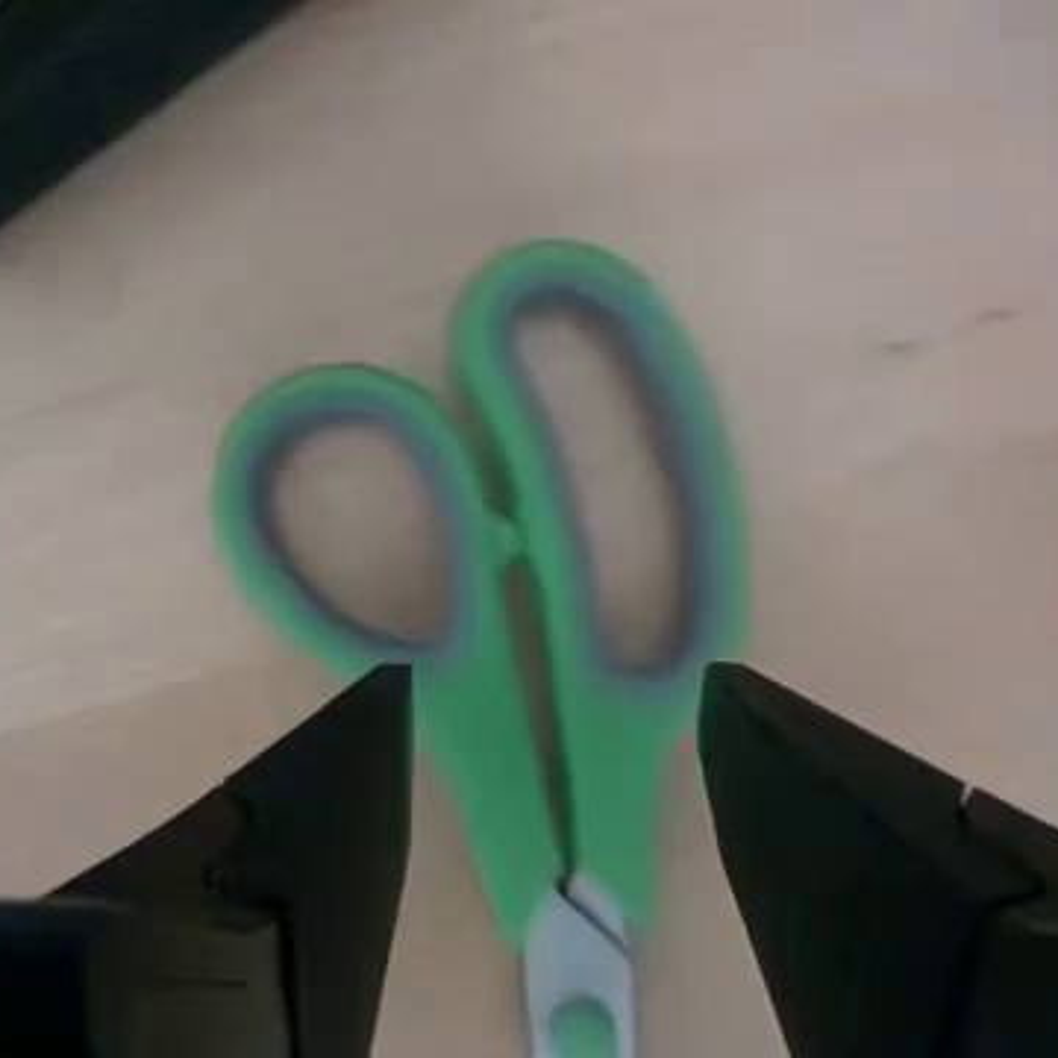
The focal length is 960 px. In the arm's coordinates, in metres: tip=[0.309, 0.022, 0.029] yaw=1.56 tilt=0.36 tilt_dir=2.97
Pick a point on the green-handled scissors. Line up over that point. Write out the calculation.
Green-handled scissors: at (506, 530)
Going straight down, the gripper lands at: (501, 672)
Offset right in the image: about 0.001 m
Offset up in the image: about 0.021 m
Image right, in the arm's axes = (cos(yaw), sin(yaw)) = (cos(1.56), sin(1.56)) = (0.011, 1.000)
Image up, in the arm's axes = (-sin(yaw), cos(yaw)) = (-1.000, 0.011)
Move = offset right * image right + offset up * image up = 0.001 * (0.011, 1.000) + 0.021 * (-1.000, 0.011) = (-0.021, 0.001) m
Target = tip + move = (0.309, 0.022) + (-0.021, 0.001) = (0.288, 0.023) m
Length of the move = sqrt((-0.021)^2 + 0.001^2) = 0.021 m
Lined up already (within 0.02 m)? 0.021 >= 0.02, so no
